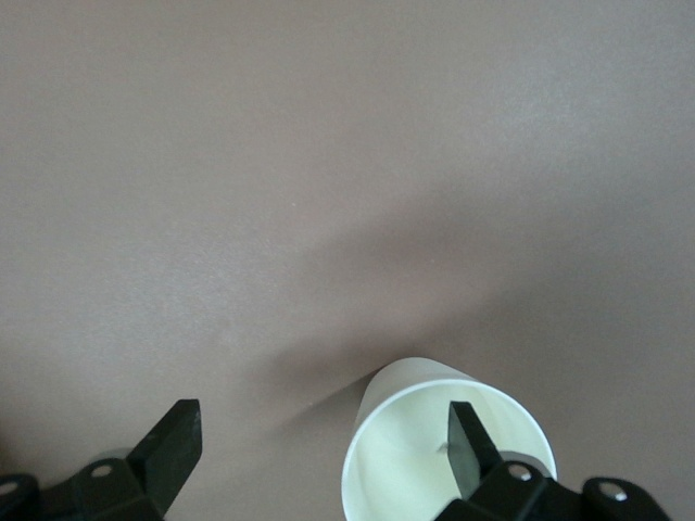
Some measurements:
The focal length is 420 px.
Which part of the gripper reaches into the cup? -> The right finger
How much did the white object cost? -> The photo can't show what it cost.
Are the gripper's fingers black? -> Yes, both of the gripper's fingers are black.
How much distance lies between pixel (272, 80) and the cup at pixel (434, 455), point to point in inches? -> 8.8 inches
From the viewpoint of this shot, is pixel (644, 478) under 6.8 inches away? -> No
